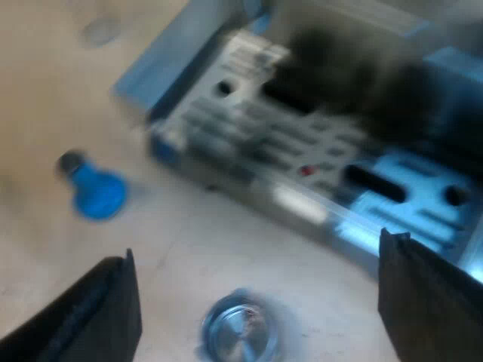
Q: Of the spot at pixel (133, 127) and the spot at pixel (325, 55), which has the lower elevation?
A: the spot at pixel (133, 127)
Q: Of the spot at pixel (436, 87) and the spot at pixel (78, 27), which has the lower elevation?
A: the spot at pixel (78, 27)
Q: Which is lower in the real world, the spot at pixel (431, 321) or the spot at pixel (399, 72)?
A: the spot at pixel (399, 72)
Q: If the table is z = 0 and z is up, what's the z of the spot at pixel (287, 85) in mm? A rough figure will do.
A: about 58 millimetres
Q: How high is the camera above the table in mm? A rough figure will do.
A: about 398 millimetres
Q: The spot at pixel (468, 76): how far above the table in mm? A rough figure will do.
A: about 111 millimetres
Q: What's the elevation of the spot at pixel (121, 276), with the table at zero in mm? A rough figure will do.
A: about 305 millimetres
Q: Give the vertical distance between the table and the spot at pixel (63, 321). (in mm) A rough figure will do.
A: about 325 millimetres
